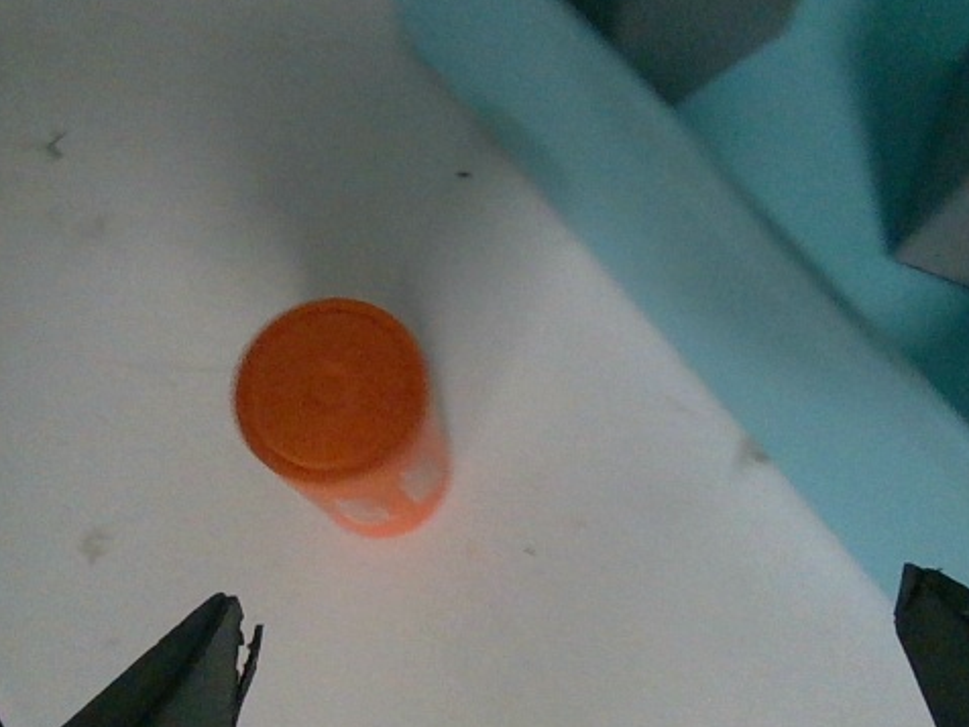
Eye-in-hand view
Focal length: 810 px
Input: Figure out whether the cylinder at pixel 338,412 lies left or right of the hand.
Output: left
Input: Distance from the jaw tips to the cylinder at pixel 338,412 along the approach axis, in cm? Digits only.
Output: 8.4
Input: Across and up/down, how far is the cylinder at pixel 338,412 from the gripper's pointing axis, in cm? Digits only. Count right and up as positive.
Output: [-3.8, -2.1]
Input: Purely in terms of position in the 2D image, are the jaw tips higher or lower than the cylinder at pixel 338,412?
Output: lower
